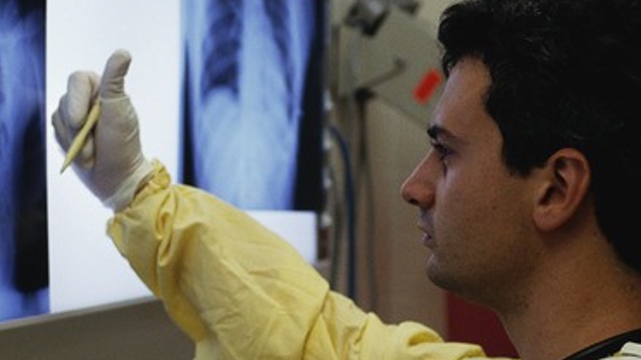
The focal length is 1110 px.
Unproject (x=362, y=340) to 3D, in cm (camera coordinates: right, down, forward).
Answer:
(6, 21, 147)

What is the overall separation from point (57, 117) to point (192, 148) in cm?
33

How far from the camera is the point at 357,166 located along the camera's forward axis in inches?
95.7

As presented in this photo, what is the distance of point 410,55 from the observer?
2.21 meters

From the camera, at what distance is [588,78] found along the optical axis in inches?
44.7

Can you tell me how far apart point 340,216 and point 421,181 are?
107cm

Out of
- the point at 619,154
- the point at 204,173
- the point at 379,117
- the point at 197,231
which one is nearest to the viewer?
the point at 619,154

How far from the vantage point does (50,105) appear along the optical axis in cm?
141

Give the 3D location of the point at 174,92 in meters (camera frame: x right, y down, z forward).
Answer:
(-0.22, -0.13, 1.65)

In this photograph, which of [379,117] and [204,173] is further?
[379,117]

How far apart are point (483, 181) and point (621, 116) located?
153 mm

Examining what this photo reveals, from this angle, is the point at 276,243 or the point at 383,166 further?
the point at 383,166

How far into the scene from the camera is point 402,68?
7.29ft

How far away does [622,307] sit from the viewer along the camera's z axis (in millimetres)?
1167

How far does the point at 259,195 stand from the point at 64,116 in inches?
21.7

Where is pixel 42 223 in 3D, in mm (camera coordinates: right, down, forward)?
(-359, 55, 1406)

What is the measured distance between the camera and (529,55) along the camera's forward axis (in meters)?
1.16

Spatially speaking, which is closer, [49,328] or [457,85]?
[457,85]

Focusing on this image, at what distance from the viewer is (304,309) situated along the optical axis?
146 centimetres

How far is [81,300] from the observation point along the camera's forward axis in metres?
1.50

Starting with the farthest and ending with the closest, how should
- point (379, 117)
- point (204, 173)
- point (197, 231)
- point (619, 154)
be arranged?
point (379, 117)
point (204, 173)
point (197, 231)
point (619, 154)

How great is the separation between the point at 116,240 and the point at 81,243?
0.10 metres

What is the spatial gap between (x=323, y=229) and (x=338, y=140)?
290 millimetres
